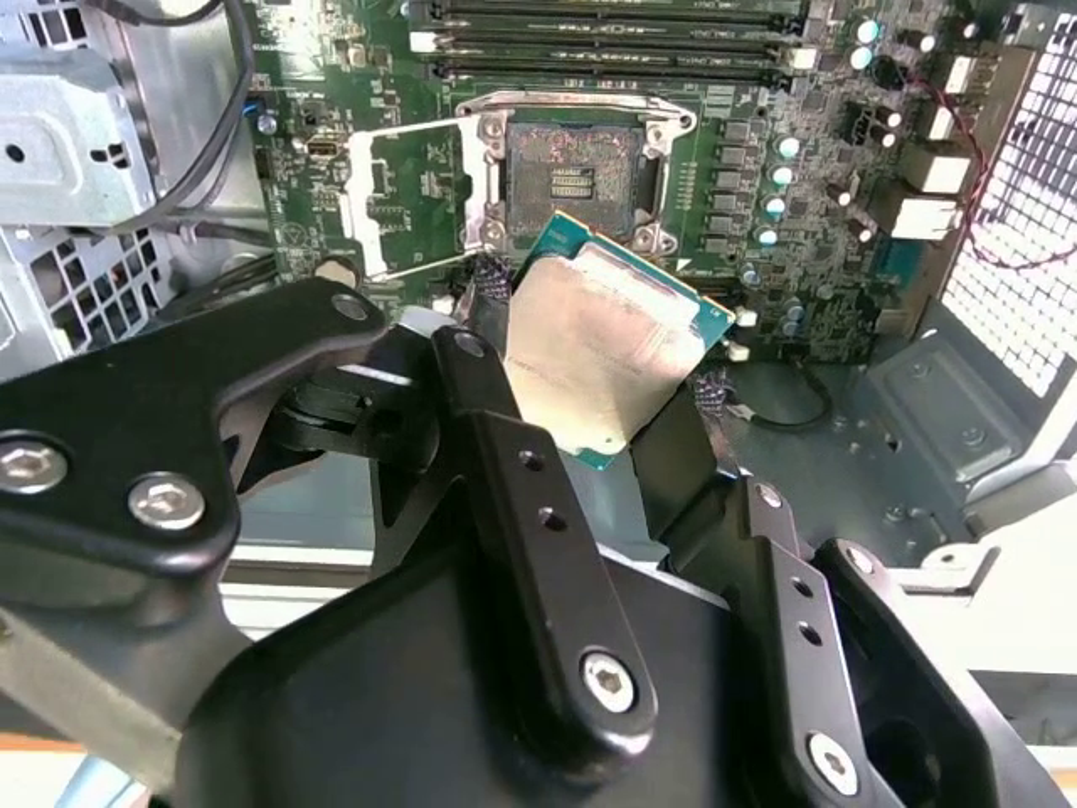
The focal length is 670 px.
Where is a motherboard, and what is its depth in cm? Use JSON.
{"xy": [761, 143], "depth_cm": 28.8}
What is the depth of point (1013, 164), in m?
0.247
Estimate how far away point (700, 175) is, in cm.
29.8
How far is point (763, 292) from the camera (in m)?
0.326
